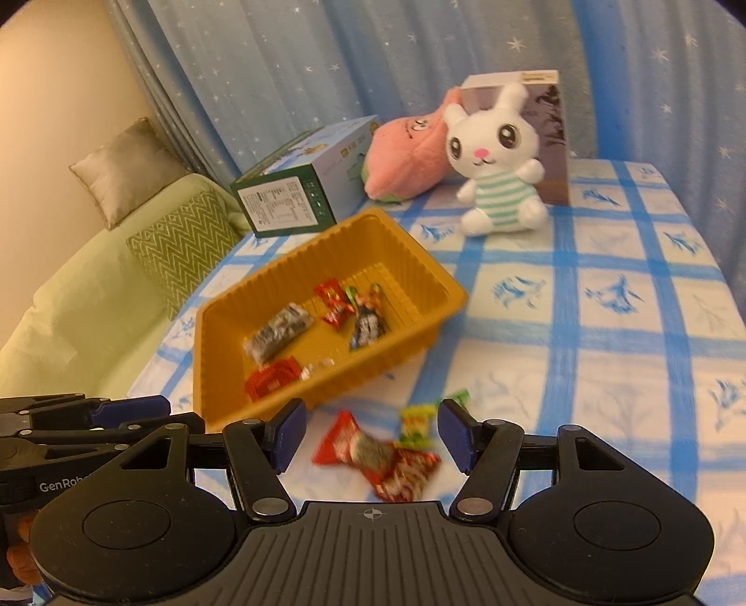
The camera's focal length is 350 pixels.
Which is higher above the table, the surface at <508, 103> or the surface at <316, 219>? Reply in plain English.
The surface at <508, 103> is higher.
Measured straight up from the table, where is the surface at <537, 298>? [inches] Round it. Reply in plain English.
Its height is 0 inches.
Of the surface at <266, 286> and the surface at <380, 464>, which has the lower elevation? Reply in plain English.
It's the surface at <380, 464>.
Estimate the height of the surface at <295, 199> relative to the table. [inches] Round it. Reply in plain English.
It's 3 inches up.
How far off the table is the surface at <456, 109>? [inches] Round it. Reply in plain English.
It's 6 inches up.
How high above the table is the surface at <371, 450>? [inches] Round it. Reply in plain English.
Its height is 1 inch.
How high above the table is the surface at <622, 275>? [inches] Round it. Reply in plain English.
It's 0 inches up.
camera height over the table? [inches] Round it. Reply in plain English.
The camera is at 10 inches.
